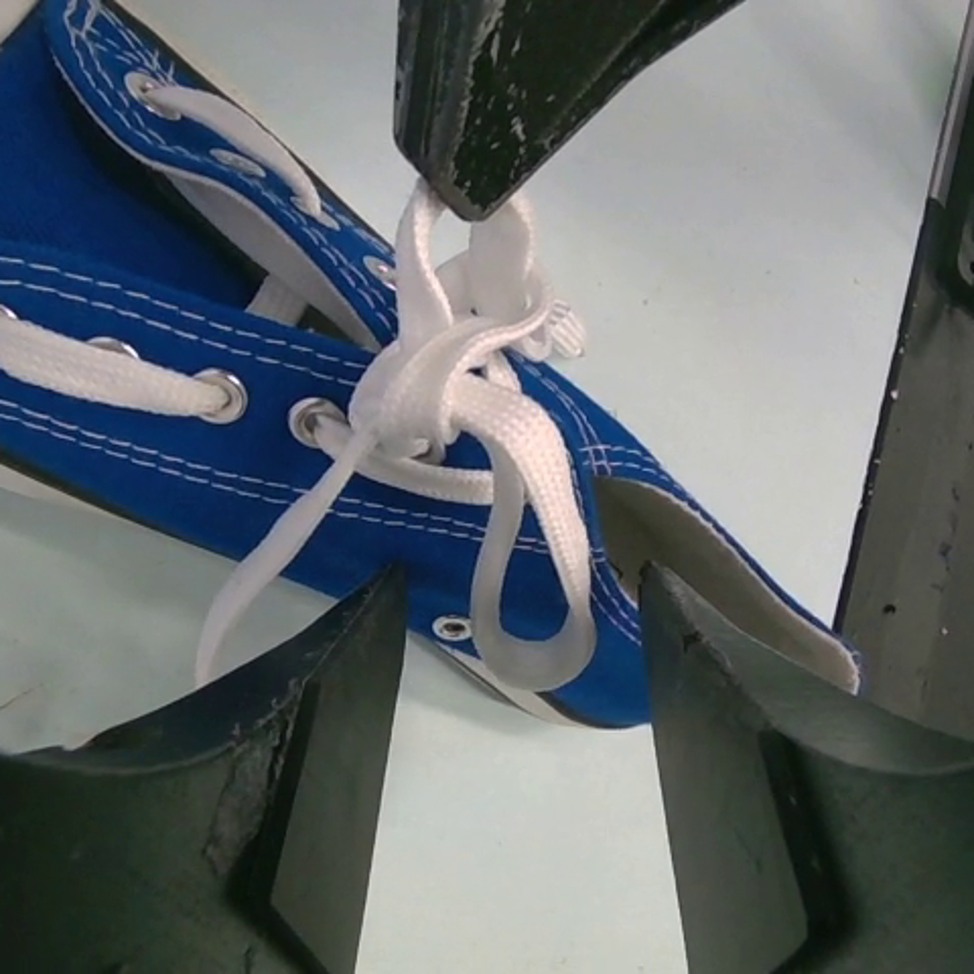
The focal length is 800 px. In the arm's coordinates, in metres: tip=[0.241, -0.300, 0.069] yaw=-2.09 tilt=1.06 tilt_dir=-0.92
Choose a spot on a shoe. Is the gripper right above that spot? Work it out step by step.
Shoe: pixel (136, 319)
Spot straight below the gripper: (518, 587)
Error right in the image ≈ -0.065 m
Error up in the image ≈ 0.043 m
Image right, in the arm's axes = (cos(yaw), sin(yaw)) = (cos(-2.09), sin(-2.09)) = (-0.496, -0.868)
Image up, in the arm's axes = (-sin(yaw), cos(yaw)) = (0.868, -0.496)
Move = error right × image right + error up × image up = -0.065 × (-0.496, -0.868) + 0.043 × (0.868, -0.496) = (0.070, 0.035) m
Target = tip + move = (0.241, -0.300) + (0.070, 0.035) = (0.311, -0.265) m
Length of the move = √(0.070² + 0.035²) = 0.078 m
Lined up (within 0.02 m)? 0.078 ≥ 0.02, so no
